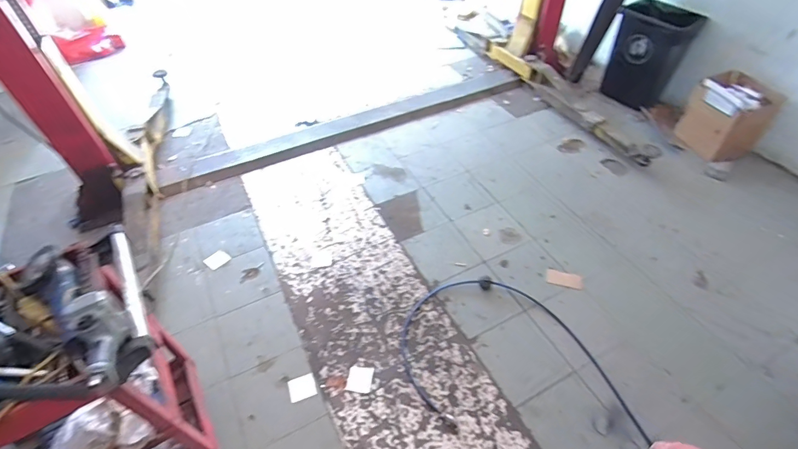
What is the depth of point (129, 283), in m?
0.877
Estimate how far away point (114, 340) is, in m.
0.699
